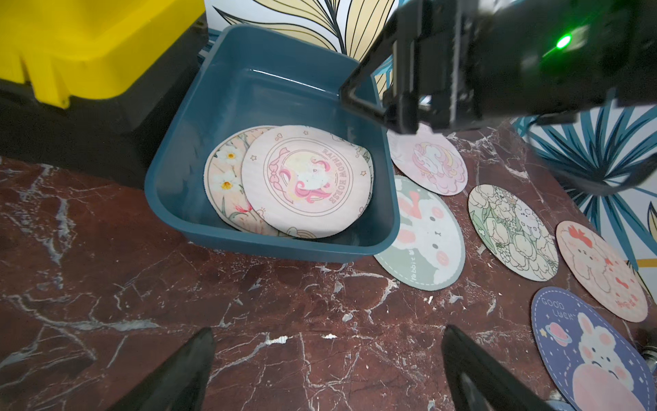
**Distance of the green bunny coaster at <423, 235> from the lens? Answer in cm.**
34.7 centimetres

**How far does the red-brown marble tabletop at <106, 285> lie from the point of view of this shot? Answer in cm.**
21.0 centimetres

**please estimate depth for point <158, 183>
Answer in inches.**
7.8 inches

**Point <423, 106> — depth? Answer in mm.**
154 millimetres

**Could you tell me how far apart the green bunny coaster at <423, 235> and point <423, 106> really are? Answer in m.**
0.234 metres

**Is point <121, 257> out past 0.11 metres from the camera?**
Yes

